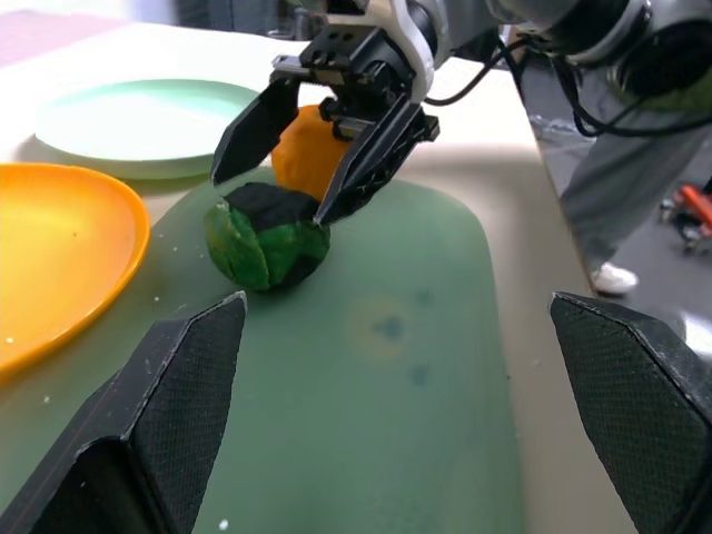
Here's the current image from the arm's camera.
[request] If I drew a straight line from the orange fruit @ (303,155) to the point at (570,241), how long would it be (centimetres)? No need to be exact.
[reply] 19 cm
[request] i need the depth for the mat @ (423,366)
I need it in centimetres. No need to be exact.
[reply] 20 cm
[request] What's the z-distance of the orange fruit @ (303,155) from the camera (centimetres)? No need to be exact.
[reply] 27 cm
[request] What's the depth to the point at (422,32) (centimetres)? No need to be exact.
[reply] 24 cm
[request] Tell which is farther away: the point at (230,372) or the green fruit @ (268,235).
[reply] the green fruit @ (268,235)
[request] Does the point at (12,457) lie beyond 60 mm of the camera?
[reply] yep
